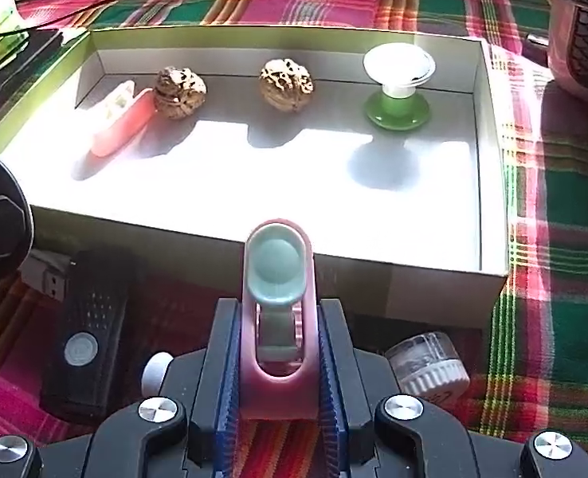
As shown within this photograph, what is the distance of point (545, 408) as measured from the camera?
0.486ft

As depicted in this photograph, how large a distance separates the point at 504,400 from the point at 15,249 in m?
0.174

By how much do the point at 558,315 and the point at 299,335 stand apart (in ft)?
0.385

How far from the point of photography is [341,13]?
1.070 ft

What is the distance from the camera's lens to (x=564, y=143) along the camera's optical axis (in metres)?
0.226

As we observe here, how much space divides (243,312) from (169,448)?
42 millimetres

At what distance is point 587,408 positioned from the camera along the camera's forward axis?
0.145 m

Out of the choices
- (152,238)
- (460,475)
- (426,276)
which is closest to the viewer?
(460,475)

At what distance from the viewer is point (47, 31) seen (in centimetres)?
33.8

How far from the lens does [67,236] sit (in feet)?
0.607

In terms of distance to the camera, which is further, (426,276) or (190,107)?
(190,107)

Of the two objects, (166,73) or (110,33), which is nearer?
(166,73)

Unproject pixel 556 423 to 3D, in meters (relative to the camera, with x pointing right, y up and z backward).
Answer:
(0.091, -0.066, -0.144)

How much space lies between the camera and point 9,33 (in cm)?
33.4

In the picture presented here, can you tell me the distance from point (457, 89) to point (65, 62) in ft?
0.761

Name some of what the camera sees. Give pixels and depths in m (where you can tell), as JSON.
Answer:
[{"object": "green stand", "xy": [397, 88], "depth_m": 0.215}, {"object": "pink clip", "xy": [120, 119], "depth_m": 0.244}, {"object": "pink holder", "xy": [278, 319], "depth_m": 0.113}, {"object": "tray", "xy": [491, 165]}]

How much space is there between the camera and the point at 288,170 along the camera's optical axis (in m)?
0.228

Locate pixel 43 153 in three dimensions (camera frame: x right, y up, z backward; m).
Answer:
(-0.144, 0.047, -0.252)
